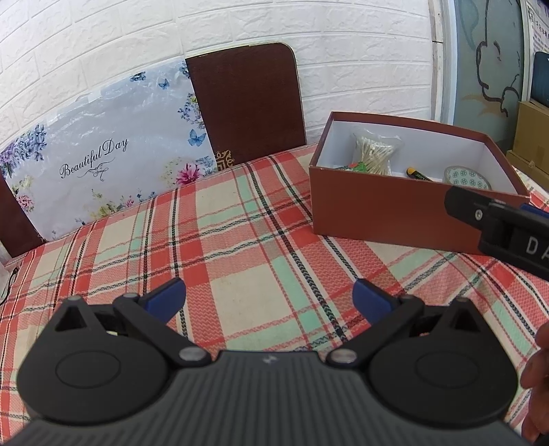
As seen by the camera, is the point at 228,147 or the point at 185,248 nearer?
the point at 185,248

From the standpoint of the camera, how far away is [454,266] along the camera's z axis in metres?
0.251

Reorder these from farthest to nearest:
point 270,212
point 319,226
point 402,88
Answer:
point 402,88, point 270,212, point 319,226

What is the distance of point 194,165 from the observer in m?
0.485

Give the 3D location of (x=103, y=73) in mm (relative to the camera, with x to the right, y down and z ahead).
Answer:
(-293, -270, 334)

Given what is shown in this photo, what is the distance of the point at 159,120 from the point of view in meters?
0.411

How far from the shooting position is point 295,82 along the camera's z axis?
0.453 metres

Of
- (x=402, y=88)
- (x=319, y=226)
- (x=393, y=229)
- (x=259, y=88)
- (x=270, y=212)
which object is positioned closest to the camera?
(x=393, y=229)

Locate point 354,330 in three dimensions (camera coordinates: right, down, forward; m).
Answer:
(0.085, 0.103, 0.228)

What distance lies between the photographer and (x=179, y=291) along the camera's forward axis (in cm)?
12.9

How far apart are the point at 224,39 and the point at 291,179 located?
28.9 cm

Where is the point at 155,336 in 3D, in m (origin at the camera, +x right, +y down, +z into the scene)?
(-0.034, 0.034, 0.069)

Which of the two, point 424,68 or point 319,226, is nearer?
point 319,226

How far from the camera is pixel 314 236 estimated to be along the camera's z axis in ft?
1.086

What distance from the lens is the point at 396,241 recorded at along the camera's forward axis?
0.951 ft

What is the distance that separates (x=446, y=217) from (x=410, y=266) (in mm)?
72

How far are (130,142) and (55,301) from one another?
1.023 feet

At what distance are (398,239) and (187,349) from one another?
0.287 m

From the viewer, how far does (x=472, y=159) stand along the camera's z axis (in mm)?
316

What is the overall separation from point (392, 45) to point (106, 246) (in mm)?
750

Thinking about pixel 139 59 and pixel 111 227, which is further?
pixel 111 227

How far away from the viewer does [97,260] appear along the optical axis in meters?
0.357

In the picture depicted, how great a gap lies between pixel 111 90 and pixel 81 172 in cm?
17.1
